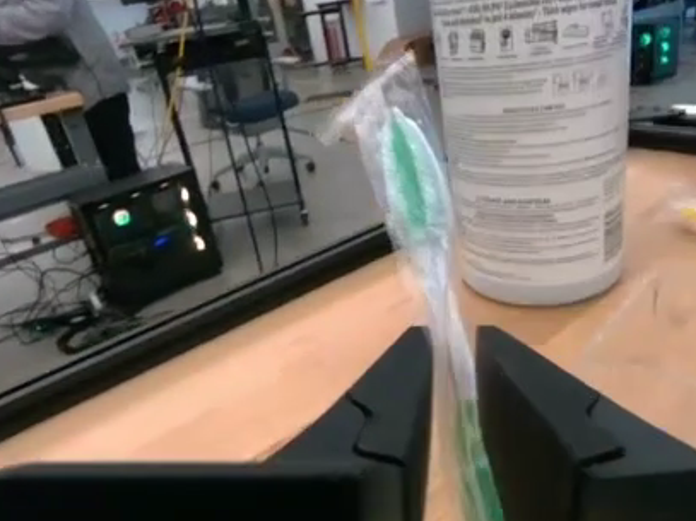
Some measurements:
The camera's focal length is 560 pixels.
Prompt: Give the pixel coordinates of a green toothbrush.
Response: (x=411, y=166)

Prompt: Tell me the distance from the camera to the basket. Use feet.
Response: No basket visible.

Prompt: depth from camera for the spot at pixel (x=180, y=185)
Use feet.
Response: 7.8

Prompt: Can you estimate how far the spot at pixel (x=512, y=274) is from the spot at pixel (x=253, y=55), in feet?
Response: 8.2

